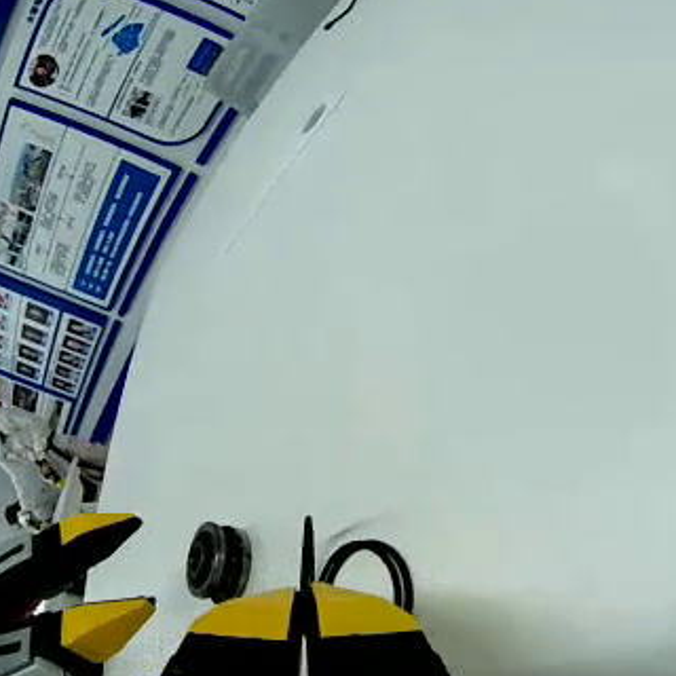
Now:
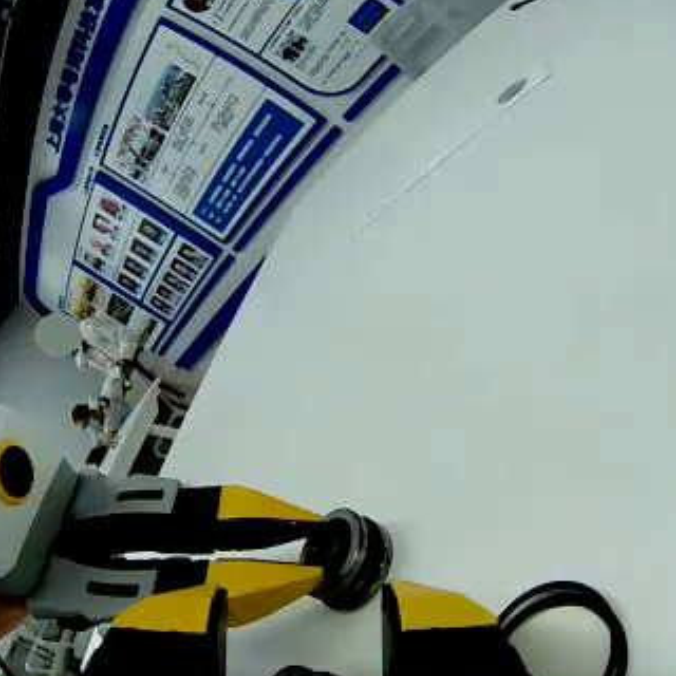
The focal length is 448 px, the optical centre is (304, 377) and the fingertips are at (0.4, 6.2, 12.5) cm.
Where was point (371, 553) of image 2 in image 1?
[231, 554]
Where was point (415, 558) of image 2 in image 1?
[268, 553]
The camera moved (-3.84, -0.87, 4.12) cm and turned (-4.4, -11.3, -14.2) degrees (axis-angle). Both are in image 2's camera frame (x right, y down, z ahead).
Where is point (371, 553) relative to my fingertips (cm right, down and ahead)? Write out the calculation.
Match in image 1: (231, 554)
Lens distortion: too large to triangulate
Estimated depth ~ 16.7 cm
Right of the camera ~ 2.7 cm
Down from the camera ~ 7.0 cm
From the fingertips = (right, down, depth) - fingertips = (2.7, 7.0, 16.7) - (0.4, 6.2, 12.5) = (2.3, 0.8, 4.2) cm
Would the fingertips close on that exact spot? no
